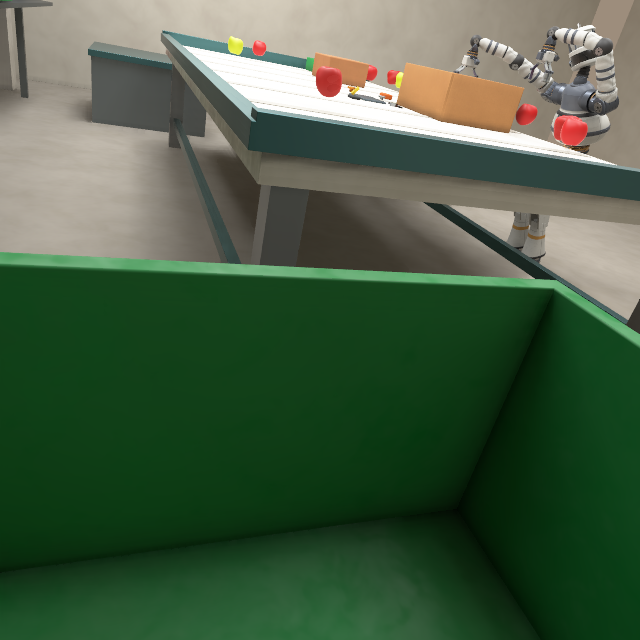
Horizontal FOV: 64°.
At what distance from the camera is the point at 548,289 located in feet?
1.342

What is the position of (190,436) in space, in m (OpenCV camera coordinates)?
(-0.094, 0.084, 0.374)

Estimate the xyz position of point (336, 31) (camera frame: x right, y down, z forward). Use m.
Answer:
(0.216, -3.770, 6.742)

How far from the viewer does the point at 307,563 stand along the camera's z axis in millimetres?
440

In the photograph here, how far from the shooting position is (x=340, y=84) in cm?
194.6

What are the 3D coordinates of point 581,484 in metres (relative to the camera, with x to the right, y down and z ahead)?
(0.194, 0.122, 0.384)

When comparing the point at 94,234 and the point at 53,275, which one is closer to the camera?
the point at 53,275

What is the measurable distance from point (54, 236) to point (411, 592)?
243.0 cm

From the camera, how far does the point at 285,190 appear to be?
1271mm

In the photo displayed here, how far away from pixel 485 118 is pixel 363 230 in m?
1.041

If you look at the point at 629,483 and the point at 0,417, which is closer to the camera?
the point at 0,417

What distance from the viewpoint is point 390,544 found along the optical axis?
0.473 m

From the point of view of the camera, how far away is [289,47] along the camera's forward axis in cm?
666.9

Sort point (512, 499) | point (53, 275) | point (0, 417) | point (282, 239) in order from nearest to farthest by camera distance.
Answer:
point (53, 275) → point (0, 417) → point (512, 499) → point (282, 239)

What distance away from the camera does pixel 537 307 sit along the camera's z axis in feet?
1.362

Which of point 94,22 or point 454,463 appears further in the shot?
point 94,22

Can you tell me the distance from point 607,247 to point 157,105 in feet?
13.507

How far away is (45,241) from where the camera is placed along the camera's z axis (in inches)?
91.50

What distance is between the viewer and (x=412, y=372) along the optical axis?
0.409 metres

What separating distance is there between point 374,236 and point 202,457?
9.866 feet

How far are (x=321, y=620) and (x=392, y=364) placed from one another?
0.205m

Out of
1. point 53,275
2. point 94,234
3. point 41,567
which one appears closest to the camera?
point 53,275

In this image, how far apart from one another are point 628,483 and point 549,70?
2.977 m
